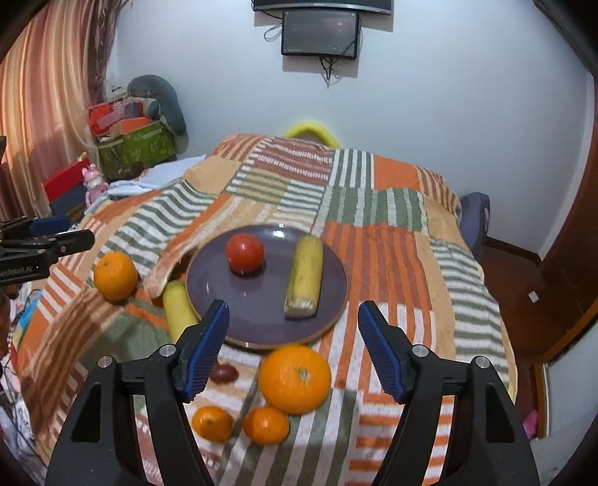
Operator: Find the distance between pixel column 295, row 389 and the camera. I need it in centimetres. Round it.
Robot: approx. 16 cm
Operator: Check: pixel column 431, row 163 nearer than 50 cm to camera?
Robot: no
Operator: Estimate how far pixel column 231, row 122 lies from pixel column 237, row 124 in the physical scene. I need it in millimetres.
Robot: approx. 51 mm
